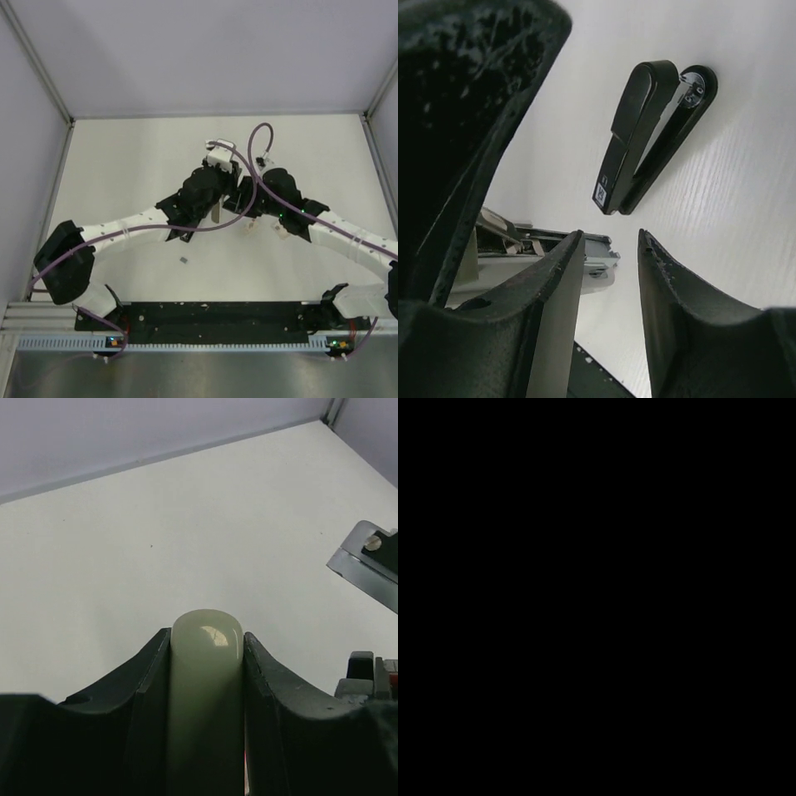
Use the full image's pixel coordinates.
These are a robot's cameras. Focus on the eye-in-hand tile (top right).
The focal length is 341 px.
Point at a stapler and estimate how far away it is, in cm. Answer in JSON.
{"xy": [638, 125], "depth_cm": 24.8}
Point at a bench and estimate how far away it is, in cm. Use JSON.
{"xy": [773, 112], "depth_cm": 23.9}
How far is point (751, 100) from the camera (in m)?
0.249
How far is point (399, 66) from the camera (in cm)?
4.4
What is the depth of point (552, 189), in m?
0.425
